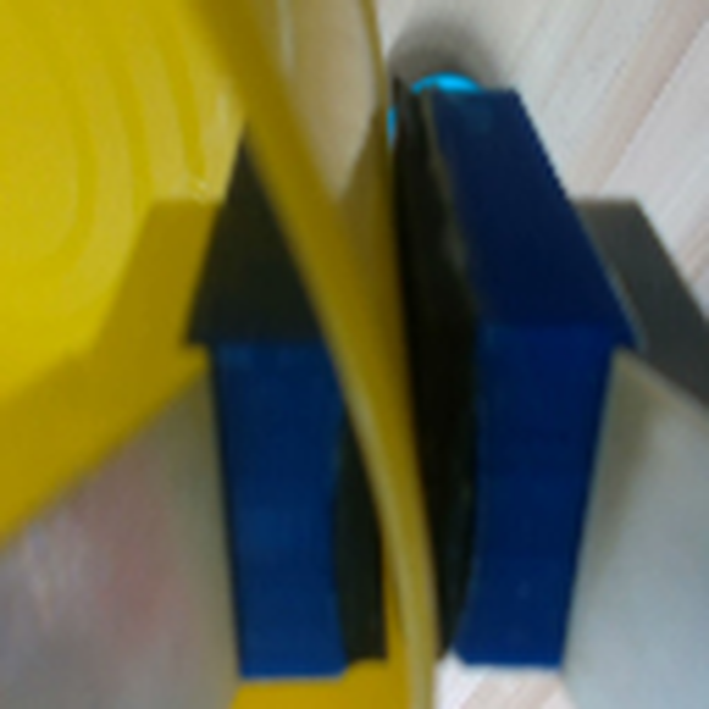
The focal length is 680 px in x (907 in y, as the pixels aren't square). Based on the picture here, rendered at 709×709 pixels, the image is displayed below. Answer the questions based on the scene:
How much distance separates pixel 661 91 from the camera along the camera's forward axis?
0.525 metres

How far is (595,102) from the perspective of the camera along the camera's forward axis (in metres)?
0.535

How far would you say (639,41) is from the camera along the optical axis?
20.24 inches

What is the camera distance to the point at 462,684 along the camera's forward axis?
779 mm

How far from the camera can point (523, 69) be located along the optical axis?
1.753 ft

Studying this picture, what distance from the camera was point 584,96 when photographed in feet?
1.755

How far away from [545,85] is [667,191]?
11.8 cm

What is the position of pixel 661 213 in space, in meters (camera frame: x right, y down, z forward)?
(0.248, -0.085, 0.559)

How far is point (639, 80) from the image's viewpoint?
0.524 m

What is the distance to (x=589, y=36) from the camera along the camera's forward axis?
1.700 ft

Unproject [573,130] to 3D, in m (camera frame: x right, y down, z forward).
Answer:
(0.172, -0.132, 0.546)

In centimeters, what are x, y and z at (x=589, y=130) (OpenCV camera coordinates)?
(18.5, -13.2, 54.4)

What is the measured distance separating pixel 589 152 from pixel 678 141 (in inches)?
2.57

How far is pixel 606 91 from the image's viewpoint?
0.531 meters
